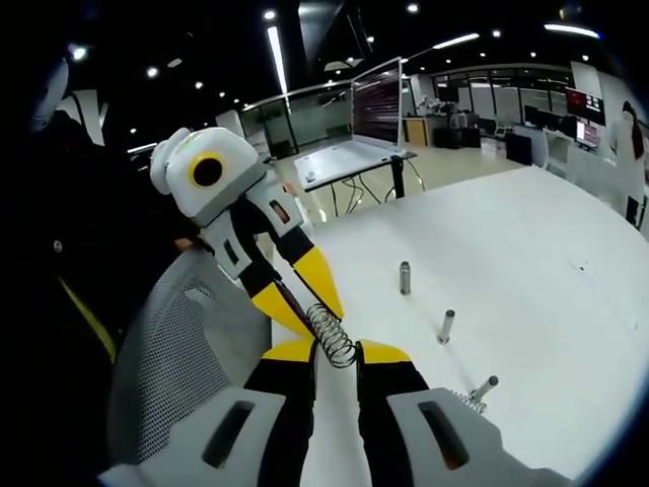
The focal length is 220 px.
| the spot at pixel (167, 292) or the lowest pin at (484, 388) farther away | The spot at pixel (167, 292). |
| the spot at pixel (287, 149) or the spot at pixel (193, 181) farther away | The spot at pixel (287, 149). |
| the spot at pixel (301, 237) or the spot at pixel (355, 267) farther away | The spot at pixel (355, 267). |
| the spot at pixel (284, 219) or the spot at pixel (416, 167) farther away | The spot at pixel (416, 167). |
